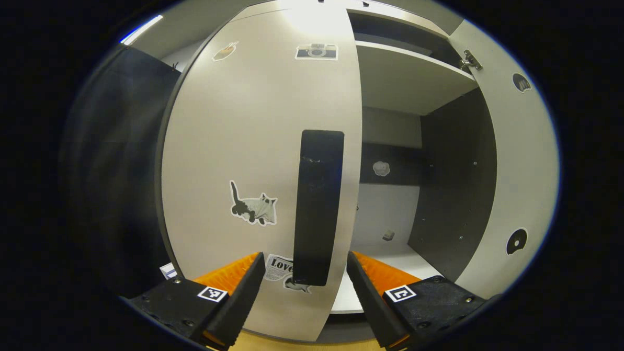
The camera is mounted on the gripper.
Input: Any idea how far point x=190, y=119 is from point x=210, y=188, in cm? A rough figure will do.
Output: 11 centimetres
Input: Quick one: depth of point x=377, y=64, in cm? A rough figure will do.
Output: 21 centimetres
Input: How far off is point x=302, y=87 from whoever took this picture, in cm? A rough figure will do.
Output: 15 centimetres
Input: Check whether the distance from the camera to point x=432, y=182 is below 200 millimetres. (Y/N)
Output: N
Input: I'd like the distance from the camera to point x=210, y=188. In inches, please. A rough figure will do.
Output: 6 inches
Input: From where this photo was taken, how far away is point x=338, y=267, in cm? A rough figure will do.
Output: 15 centimetres
